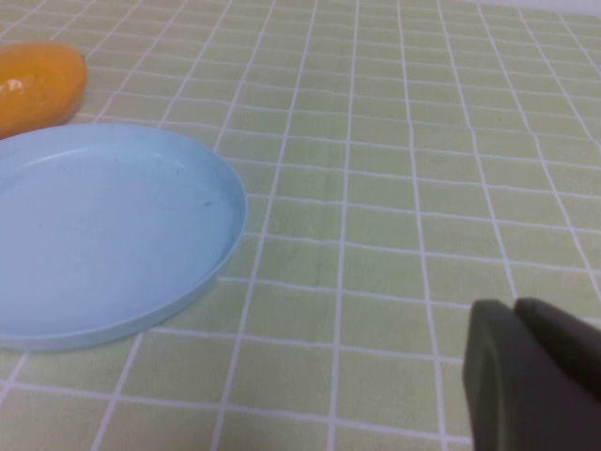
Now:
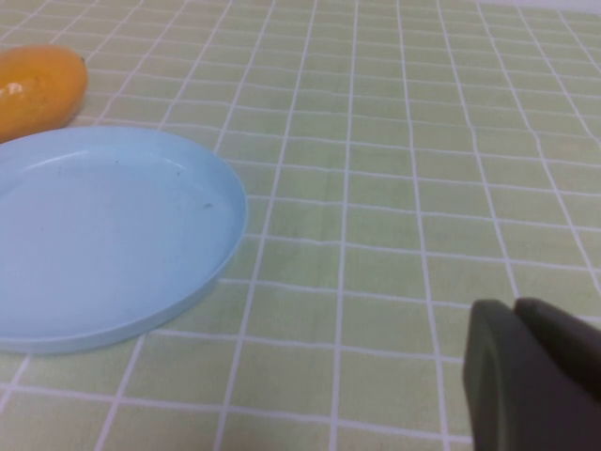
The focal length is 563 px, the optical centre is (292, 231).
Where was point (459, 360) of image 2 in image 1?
[459, 360]
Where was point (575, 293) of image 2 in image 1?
[574, 295]
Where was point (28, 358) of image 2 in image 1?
[26, 355]
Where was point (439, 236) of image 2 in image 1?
[438, 236]
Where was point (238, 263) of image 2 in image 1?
[237, 262]
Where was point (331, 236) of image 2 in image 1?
[330, 235]
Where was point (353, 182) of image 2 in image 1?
[353, 182]
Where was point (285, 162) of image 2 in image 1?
[284, 161]
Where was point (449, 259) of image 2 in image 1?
[448, 260]
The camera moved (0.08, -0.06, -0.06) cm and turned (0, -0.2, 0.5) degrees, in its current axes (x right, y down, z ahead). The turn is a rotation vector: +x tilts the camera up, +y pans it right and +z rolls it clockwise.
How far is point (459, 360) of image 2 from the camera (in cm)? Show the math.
Same point in image 1: (459, 360)
Lens distortion: small
Without the rotation = (459, 360) rotated by (0, 0.2, -0.5) degrees = (462, 359)
Disparity in x = 462 − 459 = 3 px, too small to triangulate
Estimated depth ≈ 26.3 cm
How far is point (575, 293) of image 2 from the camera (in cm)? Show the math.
Same point in image 1: (574, 295)
Lens distortion: small
Without the rotation = (574, 295) rotated by (0, 0.2, -0.5) degrees = (577, 293)
Disparity in x = 577 − 575 = 2 px, too small to triangulate
Estimated depth ≈ 30.0 cm
